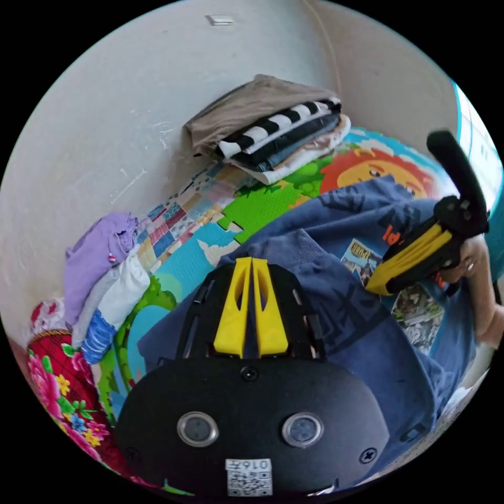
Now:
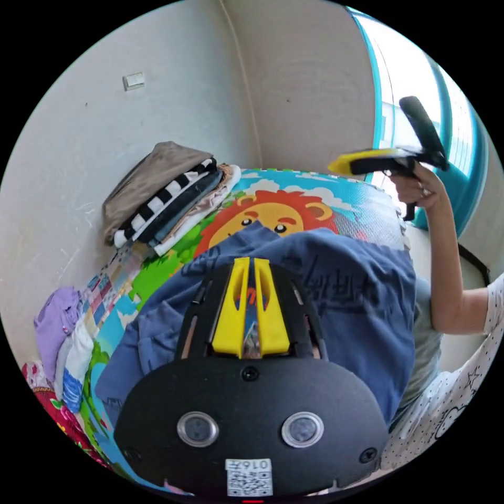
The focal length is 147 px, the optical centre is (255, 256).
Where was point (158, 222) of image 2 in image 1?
[279, 143]
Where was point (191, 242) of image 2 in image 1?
[310, 177]
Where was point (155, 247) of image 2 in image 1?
[265, 172]
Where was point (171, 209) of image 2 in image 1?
[294, 133]
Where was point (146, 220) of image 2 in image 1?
[268, 134]
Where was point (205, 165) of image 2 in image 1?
[333, 101]
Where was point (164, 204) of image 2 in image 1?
[291, 124]
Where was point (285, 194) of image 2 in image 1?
[401, 161]
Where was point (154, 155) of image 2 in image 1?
[257, 83]
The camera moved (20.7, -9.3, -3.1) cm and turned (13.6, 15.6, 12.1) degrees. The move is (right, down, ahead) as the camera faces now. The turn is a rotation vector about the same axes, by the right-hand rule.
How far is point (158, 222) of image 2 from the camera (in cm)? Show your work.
Same point in image 1: (279, 143)
Lens distortion: too large to triangulate
Depth ≈ 38.1 cm
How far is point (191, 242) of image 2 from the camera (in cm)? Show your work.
Same point in image 1: (310, 177)
Lens distortion: too large to triangulate
Depth ≈ 43.9 cm
